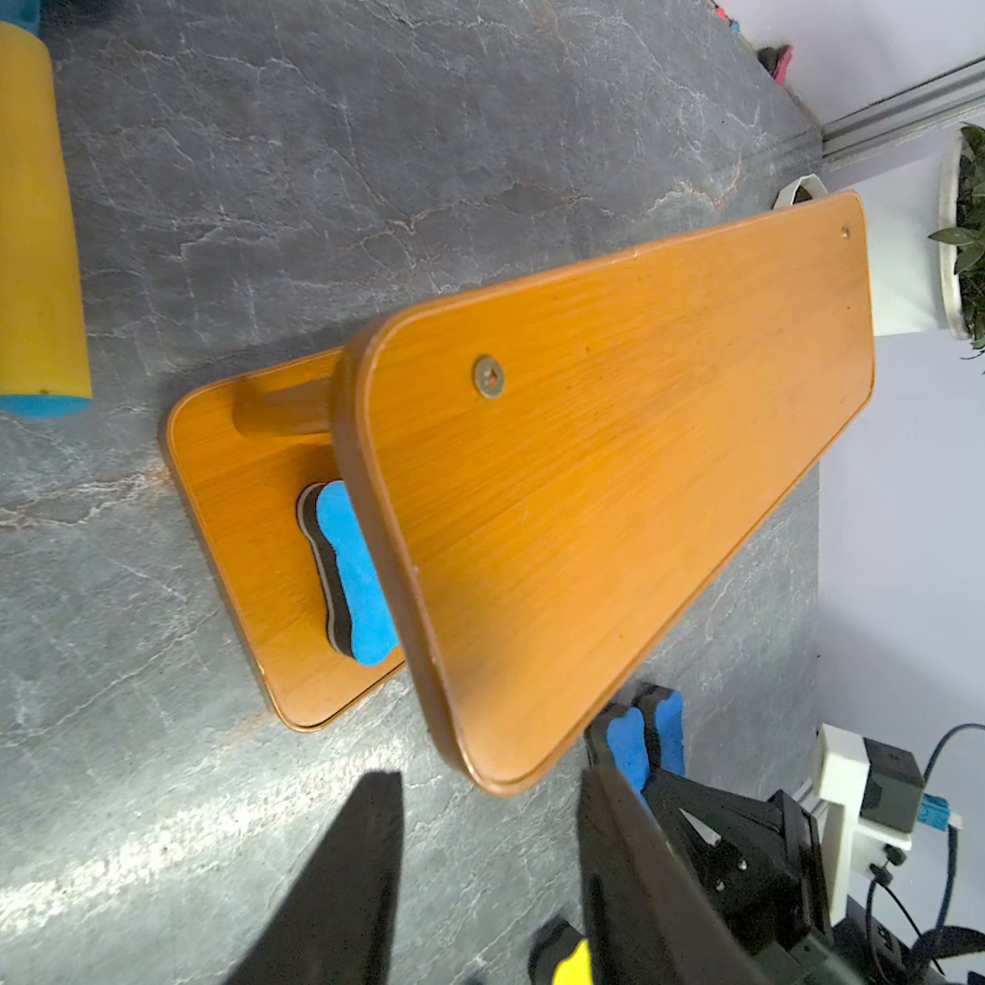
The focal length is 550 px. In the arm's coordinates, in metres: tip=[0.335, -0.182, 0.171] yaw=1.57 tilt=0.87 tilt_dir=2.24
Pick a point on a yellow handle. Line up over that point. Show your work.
Yellow handle: pixel (29, 268)
Where the gripper would land: (426, 767)
Offset right in the picture ≈ -0.055 m
Offset up in the picture ≈ 0.110 m
Picture right, in the arm's axes = (cos(yaw), sin(yaw)) = (cos(1.57), sin(1.57)) = (0.001, 1.000)
Picture up, in the arm's axes = (-sin(yaw), cos(yaw)) = (-1.000, 0.001)
Move = offset right · picture right + offset up · picture up = -0.055 · (0.001, 1.000) + 0.110 · (-1.000, 0.001) = (-0.110, -0.055) m
Target = tip + move = (0.335, -0.182) + (-0.110, -0.055) = (0.225, -0.237) m
Distance to move = √((-0.110)² + (-0.055)²) = 0.123 m
Lined up to begin with (within 0.02 m)? 0.123 ≥ 0.02, so no
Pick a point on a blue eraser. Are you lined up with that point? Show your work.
Blue eraser: pixel (363, 634)
Where the gripper would land: (426, 767)
Offset right in the picture ≈ 0.049 m (measured parallel to the ground, though from here the point appears left of the landing spot)
Offset up in the picture ≈ -0.001 m
Picture right, in the arm's axes = (cos(yaw), sin(yaw)) = (cos(1.57), sin(1.57)) = (0.001, 1.000)
Picture up, in the arm's axes = (-sin(yaw), cos(yaw)) = (-1.000, 0.001)
Move = offset right · picture right + offset up · picture up = 0.049 · (0.001, 1.000) + (-0.001) · (-1.000, 0.001) = (0.001, 0.049) m
Target = tip + move = (0.335, -0.182) + (0.001, 0.049) = (0.336, -0.133) m
Distance to move = √(0.001² + 0.049²) = 0.049 m
Lined up (within 0.02 m)? 0.049 ≥ 0.02, so no
